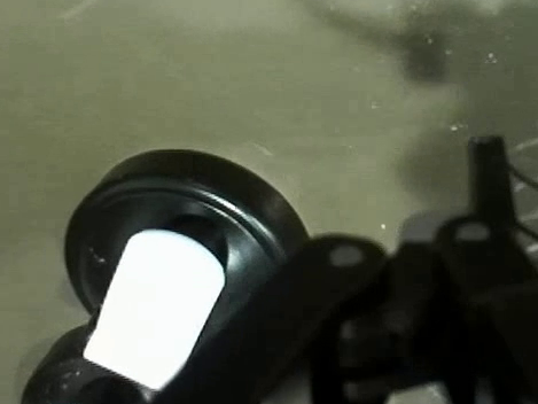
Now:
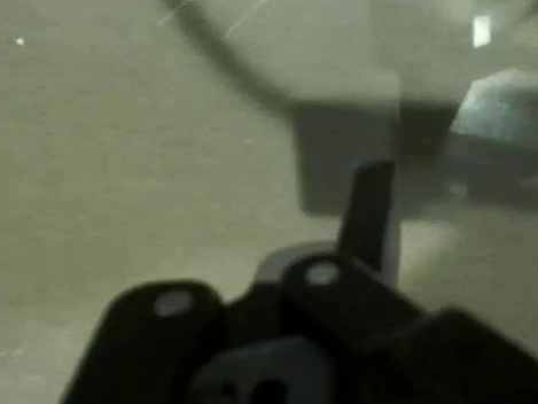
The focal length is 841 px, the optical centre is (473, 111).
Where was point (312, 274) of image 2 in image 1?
on the gripper
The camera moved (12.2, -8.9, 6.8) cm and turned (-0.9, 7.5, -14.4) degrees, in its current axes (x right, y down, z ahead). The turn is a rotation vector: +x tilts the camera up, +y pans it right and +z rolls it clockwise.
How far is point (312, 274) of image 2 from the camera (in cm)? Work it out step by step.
In image 1: it moves with the camera, so can't triangulate
Depth by eye ≈ 11.4 cm
